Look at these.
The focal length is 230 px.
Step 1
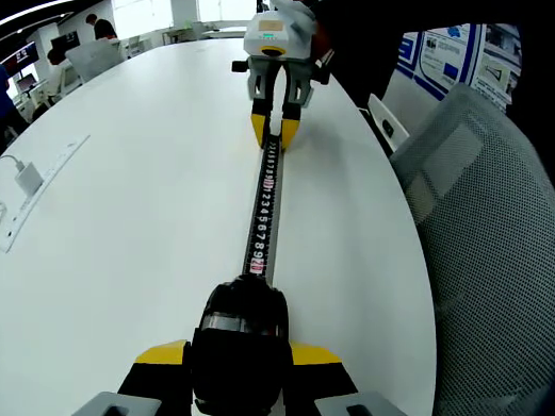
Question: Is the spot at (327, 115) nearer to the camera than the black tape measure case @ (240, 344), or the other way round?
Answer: the black tape measure case @ (240, 344)

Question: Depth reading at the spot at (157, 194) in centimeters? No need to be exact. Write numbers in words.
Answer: twenty-four centimetres

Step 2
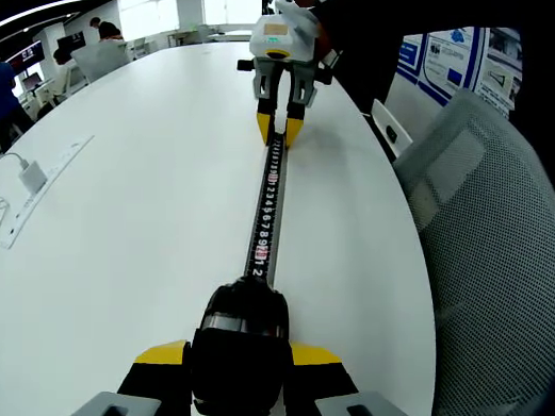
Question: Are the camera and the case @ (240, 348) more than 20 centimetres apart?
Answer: no

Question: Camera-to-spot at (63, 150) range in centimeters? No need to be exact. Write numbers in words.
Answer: thirty-two centimetres

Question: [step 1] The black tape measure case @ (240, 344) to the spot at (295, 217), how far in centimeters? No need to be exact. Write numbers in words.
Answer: seventeen centimetres

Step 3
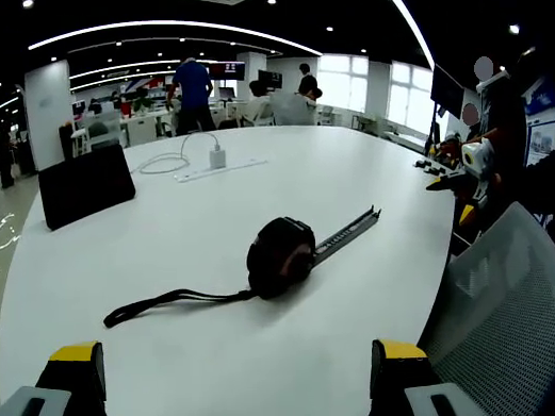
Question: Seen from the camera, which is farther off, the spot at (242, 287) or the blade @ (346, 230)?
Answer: the blade @ (346, 230)

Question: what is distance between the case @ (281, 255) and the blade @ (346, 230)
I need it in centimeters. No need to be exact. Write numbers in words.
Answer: twenty centimetres

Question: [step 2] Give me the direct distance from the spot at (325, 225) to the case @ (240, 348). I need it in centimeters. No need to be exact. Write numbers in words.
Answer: eighteen centimetres

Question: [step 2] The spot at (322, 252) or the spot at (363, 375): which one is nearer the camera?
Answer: the spot at (363, 375)

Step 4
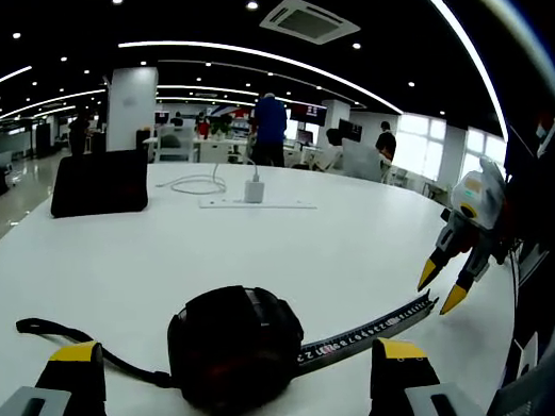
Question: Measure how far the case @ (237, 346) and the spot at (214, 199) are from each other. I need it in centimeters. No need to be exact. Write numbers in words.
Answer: forty-six centimetres

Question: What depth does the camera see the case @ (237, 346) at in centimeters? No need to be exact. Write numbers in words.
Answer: nine centimetres

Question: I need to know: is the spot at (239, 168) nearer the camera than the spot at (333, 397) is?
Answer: no

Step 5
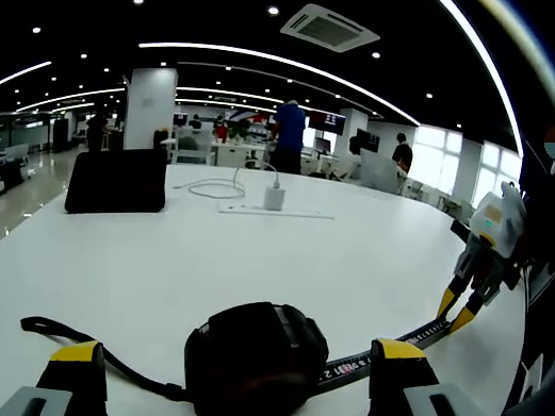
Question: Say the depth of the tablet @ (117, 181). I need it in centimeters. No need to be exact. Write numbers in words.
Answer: thirty-eight centimetres

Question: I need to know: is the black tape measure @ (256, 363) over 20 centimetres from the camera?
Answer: no

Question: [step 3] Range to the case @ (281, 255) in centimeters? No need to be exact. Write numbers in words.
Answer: twenty-three centimetres

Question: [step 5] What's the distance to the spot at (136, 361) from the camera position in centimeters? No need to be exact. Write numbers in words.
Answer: twelve centimetres

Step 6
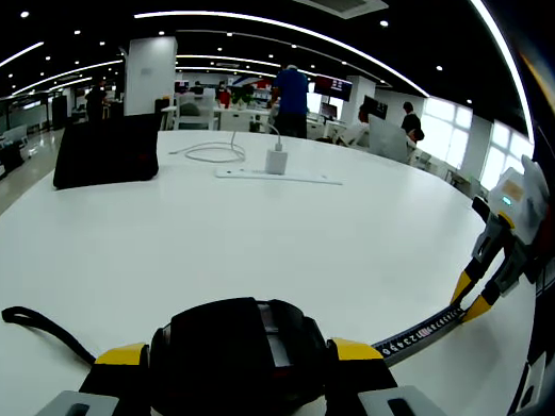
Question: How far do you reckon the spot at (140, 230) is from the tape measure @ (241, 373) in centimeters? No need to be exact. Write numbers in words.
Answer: twenty-four centimetres

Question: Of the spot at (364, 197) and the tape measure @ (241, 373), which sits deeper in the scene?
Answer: the spot at (364, 197)

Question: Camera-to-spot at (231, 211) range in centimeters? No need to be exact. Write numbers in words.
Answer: thirty-one centimetres

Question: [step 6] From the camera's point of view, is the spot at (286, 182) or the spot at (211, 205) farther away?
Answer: the spot at (286, 182)

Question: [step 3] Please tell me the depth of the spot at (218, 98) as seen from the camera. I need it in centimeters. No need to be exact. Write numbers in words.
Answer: three hundred seventy-nine centimetres

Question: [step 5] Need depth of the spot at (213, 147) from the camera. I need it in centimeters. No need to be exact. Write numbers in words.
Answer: three hundred twenty-two centimetres

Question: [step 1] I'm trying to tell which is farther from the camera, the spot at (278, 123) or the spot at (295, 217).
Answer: the spot at (278, 123)

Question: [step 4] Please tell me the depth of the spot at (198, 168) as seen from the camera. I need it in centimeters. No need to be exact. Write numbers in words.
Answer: eighty-eight centimetres

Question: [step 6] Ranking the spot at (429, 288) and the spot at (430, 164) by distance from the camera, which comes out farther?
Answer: the spot at (430, 164)

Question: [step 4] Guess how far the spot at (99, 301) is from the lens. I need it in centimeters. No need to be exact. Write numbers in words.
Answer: seventeen centimetres

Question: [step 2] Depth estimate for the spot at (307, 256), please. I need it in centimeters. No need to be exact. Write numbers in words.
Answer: twenty-one centimetres

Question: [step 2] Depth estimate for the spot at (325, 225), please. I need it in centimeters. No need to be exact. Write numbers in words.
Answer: twenty-four centimetres

